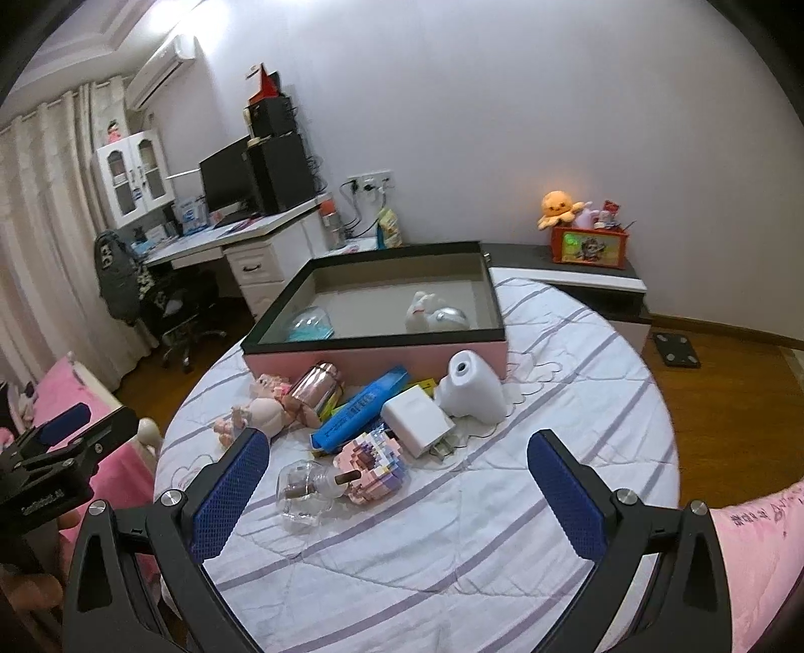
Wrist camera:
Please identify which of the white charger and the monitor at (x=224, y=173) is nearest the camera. the white charger
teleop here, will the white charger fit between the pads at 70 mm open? yes
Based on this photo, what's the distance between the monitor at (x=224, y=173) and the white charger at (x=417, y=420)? 1862 mm
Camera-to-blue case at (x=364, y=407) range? 261 mm
